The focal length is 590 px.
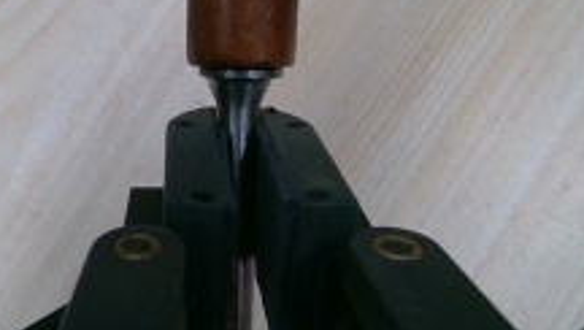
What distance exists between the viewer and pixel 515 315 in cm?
16.7

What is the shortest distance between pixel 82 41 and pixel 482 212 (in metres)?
0.126

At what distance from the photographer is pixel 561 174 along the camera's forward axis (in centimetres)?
17.6

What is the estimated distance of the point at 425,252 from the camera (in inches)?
3.05

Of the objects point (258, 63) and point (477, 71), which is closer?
point (258, 63)

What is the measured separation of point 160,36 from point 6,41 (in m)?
0.049

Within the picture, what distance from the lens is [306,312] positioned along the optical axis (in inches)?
3.31

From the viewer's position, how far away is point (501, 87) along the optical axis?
181 mm

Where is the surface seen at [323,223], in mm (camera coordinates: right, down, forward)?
(4, 8, 80)

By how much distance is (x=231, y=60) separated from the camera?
0.092 metres

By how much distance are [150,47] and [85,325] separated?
0.129m

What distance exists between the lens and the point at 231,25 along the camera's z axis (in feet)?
0.299

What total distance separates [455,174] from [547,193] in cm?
2.5

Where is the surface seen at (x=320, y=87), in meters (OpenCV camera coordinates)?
(0.007, -0.023, 0.176)

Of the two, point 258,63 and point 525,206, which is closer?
point 258,63

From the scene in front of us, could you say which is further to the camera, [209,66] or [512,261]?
[512,261]

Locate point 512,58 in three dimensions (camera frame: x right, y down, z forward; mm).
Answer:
(63, -31, 183)

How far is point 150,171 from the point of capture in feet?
0.544

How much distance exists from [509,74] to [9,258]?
15.4 centimetres

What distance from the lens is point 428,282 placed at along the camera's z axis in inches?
2.82

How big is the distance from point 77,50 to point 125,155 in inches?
1.47
